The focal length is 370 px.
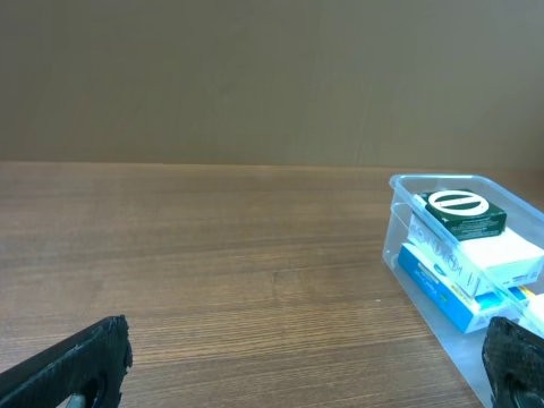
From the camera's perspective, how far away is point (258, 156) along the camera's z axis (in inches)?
24.75

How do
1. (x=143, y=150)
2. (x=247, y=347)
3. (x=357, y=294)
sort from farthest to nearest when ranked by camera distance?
(x=143, y=150) > (x=357, y=294) > (x=247, y=347)

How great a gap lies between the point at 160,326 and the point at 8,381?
27.2 centimetres

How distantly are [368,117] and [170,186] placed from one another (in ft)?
1.12

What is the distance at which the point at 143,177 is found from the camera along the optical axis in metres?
0.57

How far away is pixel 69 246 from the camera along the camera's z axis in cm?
41.3

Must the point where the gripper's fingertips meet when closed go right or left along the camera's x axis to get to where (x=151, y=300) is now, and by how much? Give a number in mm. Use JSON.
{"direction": "left", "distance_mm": 119}

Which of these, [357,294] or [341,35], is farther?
[341,35]

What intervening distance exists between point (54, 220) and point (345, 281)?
1.126ft

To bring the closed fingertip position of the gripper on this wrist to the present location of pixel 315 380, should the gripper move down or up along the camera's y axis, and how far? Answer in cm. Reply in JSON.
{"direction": "down", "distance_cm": 10.3}

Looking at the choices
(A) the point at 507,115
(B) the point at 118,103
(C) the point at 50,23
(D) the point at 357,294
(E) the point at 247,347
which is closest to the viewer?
(E) the point at 247,347

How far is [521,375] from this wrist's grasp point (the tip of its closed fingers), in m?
0.05

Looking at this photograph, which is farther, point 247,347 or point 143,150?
point 143,150

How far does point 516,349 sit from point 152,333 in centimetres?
29.6

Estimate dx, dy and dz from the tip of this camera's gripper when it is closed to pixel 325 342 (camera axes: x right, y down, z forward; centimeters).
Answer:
(3.8, 8.6, 21.9)

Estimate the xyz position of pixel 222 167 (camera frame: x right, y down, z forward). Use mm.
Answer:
(-80, -61, 621)

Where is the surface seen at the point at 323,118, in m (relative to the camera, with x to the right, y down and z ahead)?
(0.087, -0.142, 0.607)

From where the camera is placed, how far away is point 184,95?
564mm

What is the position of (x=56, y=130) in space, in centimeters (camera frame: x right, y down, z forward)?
(-31.4, -10.7, 57.0)

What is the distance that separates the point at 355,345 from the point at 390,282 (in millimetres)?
100

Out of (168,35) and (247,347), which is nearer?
(247,347)

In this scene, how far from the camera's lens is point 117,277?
37.5 centimetres

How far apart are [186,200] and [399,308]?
0.31 m

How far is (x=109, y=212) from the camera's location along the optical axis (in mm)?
480

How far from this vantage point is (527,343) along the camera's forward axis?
7.2 cm

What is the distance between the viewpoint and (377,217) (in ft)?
1.67

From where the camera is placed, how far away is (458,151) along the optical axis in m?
0.67
